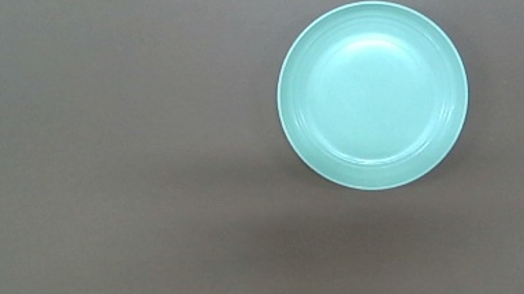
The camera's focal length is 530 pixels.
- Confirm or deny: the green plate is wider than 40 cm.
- No
